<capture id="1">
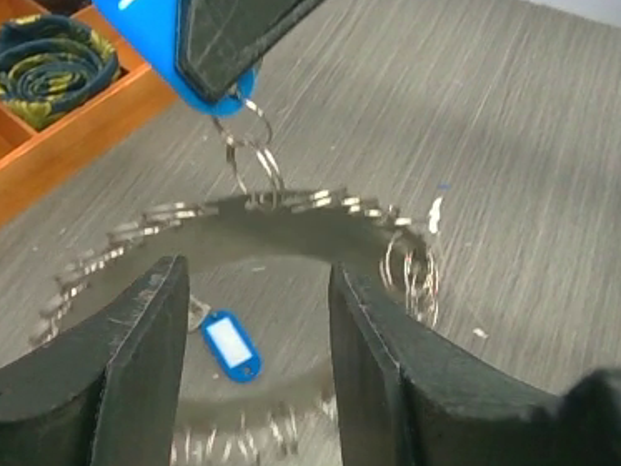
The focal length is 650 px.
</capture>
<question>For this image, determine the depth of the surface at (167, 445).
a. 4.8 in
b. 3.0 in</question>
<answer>a</answer>
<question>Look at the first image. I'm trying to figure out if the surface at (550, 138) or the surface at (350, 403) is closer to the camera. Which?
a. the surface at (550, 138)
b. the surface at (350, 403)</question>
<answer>b</answer>
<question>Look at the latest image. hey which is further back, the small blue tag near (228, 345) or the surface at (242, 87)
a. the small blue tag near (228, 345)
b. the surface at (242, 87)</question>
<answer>a</answer>
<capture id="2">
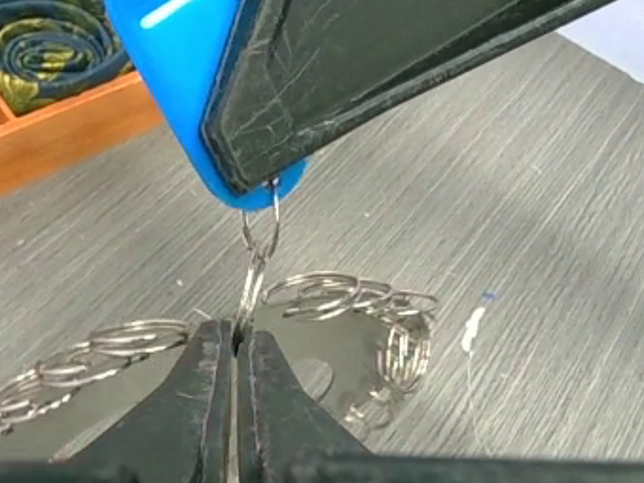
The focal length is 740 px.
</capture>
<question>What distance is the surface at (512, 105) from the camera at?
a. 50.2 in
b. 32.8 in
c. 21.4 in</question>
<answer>c</answer>
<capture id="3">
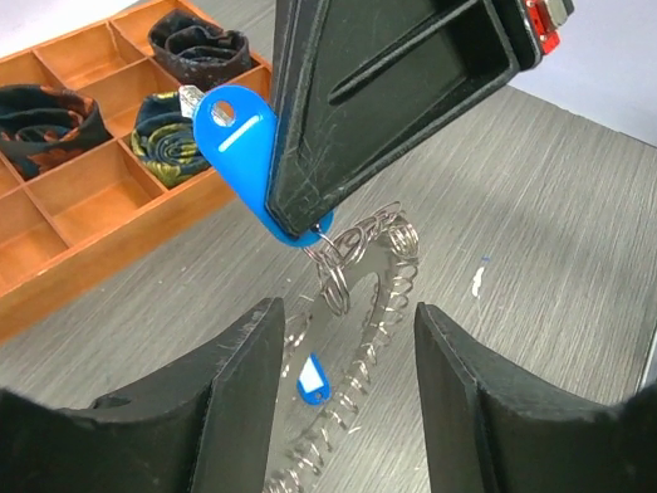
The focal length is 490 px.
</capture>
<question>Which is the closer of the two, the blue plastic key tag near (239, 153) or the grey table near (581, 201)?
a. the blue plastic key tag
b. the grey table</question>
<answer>a</answer>
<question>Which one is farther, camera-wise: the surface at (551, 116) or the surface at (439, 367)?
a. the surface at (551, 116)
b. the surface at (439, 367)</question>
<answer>a</answer>
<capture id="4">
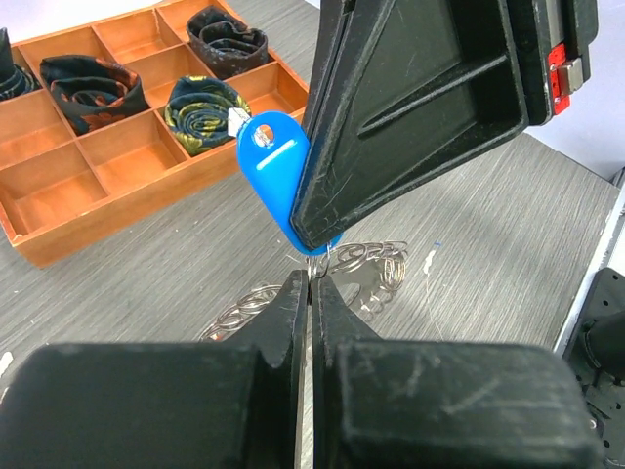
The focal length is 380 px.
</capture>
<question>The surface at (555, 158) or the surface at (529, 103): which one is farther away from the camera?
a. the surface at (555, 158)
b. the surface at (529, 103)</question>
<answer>a</answer>
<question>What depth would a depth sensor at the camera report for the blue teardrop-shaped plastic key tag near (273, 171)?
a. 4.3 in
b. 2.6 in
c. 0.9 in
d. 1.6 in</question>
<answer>a</answer>
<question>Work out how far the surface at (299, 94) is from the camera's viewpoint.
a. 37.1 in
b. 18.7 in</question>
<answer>b</answer>
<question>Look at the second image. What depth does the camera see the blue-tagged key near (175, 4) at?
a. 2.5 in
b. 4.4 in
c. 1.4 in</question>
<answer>b</answer>
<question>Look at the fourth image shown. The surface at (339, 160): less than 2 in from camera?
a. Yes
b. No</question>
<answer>b</answer>
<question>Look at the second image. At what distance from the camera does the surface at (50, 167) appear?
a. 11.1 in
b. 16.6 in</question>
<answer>b</answer>
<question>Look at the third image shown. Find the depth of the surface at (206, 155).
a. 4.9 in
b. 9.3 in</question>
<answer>a</answer>
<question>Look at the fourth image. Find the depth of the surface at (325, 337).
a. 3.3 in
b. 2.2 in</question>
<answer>a</answer>
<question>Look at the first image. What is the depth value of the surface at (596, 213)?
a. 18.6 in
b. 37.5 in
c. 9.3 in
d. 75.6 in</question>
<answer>a</answer>
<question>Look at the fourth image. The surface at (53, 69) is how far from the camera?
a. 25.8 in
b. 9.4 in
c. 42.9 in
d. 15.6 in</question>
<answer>d</answer>
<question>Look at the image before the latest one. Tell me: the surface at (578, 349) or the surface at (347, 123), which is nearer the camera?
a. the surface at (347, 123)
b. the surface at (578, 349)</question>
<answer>a</answer>
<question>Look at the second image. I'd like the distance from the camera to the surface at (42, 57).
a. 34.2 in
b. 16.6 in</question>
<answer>b</answer>
